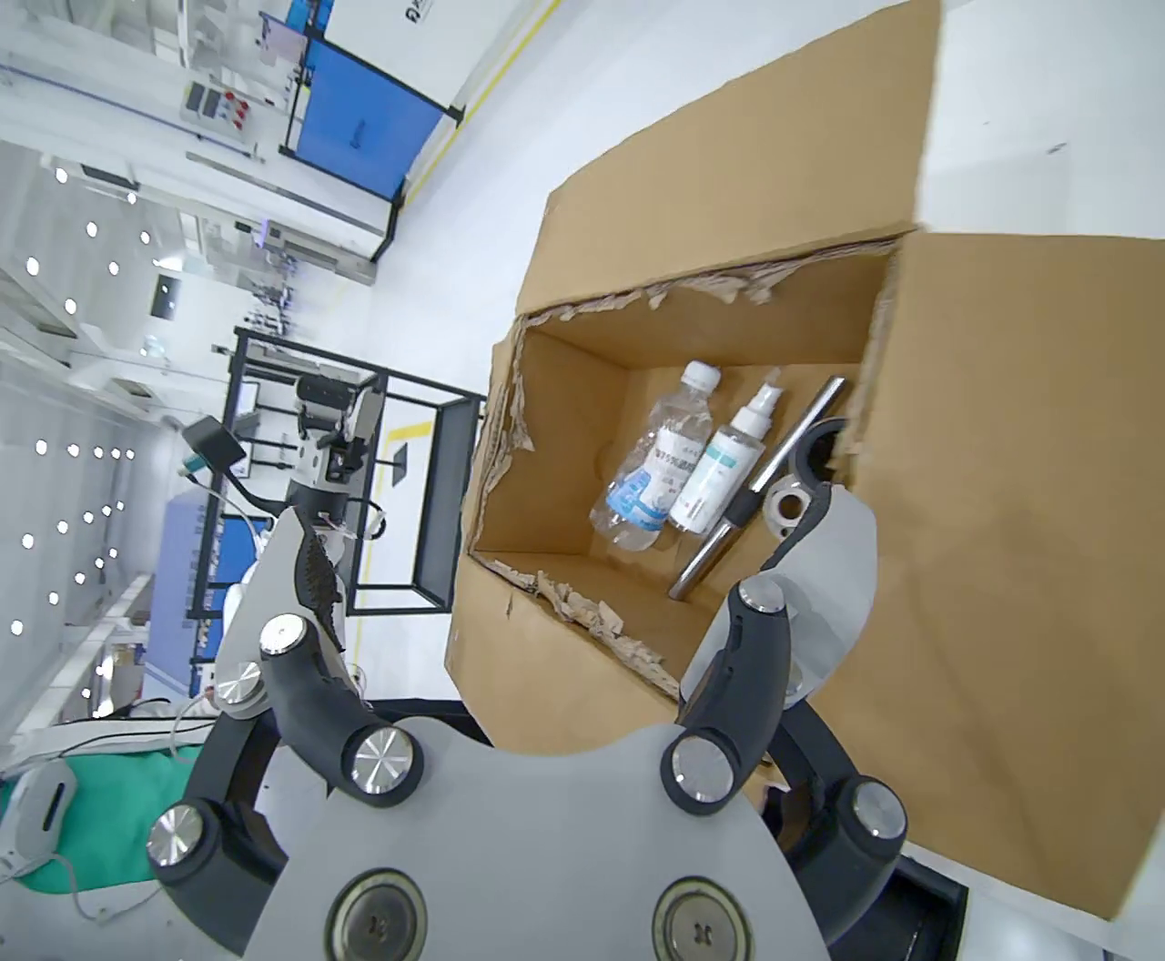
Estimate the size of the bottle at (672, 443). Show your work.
Actual span ~ 18.6 cm
Endpoints: (613, 542), (717, 369)
Span in the image = sqrt((717 - 613)**2 + (542 - 369)**2) = 202 px
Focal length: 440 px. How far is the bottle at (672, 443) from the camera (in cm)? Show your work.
Depth = focal length * actual span / span in the image = 440 * 18.6 / 202 = 40.5 cm
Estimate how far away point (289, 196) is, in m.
3.676
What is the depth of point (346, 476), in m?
0.427
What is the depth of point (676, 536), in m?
0.418
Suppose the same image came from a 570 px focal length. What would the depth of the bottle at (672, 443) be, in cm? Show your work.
Depth = focal length * actual span / span in the image = 570 * 18.6 / 202 = 52.5 cm
